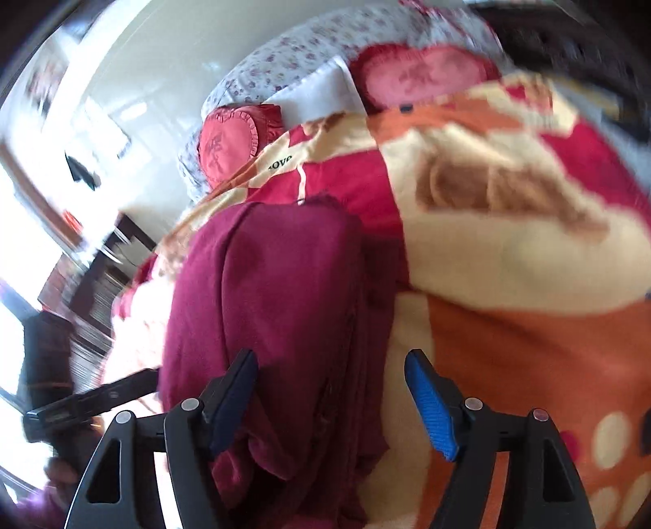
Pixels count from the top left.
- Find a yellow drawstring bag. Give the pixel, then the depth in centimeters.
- I don't see the yellow drawstring bag anywhere in the frame.
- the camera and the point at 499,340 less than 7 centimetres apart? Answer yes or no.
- No.
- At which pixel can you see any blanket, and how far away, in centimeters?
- 508,265, 13.8 centimetres
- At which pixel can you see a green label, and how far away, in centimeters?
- I can't spot any green label.
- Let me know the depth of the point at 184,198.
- 133.7 centimetres.
